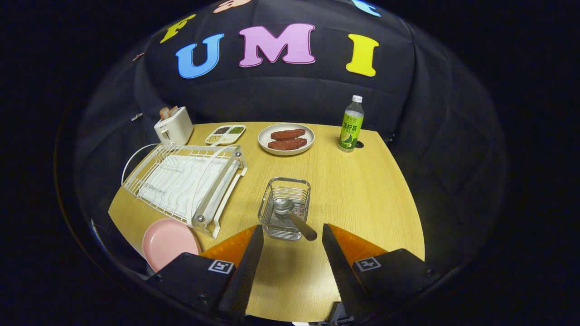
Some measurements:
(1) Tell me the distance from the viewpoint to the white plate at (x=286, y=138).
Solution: Estimated at 0.502 m.
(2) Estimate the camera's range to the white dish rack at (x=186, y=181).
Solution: It's about 0.353 m away.
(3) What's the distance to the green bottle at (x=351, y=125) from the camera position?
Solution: Maybe 0.400 m.
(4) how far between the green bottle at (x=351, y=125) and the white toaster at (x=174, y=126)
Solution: Roughly 0.656 m.
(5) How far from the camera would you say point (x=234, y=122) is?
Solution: It's 0.672 m away.
